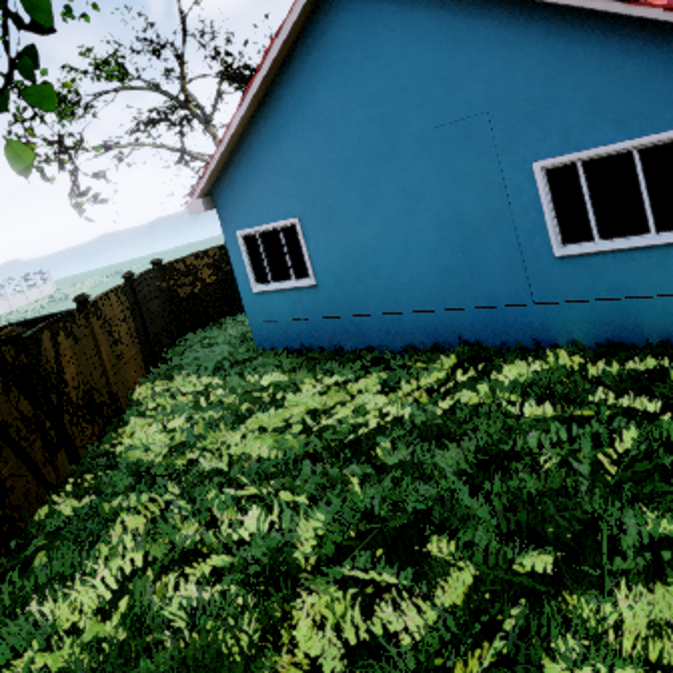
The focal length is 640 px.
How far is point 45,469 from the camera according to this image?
956cm

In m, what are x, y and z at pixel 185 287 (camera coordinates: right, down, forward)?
(-4.59, -1.56, 19.24)

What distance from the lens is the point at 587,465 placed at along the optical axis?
654cm

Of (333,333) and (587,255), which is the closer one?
(587,255)

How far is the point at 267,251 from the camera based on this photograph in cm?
1352

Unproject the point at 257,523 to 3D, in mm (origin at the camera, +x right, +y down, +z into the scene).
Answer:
(-854, 1937, 7140)

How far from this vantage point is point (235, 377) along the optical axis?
43.1ft

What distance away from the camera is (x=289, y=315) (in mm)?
13744

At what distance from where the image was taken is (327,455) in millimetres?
8318

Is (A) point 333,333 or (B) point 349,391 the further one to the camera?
(A) point 333,333

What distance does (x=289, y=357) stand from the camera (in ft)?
43.7

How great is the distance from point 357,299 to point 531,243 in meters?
3.77

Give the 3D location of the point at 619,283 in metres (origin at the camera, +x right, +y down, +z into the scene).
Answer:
(3.90, -0.78, 8.95)

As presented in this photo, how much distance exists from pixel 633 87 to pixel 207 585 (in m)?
7.54

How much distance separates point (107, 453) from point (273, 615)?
6401mm

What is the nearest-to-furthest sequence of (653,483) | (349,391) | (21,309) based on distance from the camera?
(653,483) → (349,391) → (21,309)

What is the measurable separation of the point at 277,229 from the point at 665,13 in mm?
7986

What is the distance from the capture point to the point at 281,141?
12.1m

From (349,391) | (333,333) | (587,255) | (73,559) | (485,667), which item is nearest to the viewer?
(485,667)

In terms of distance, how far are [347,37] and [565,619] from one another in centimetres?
887

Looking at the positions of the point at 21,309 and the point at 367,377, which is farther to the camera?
the point at 21,309

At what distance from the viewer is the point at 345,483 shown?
24.7 ft

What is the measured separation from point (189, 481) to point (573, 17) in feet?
25.7
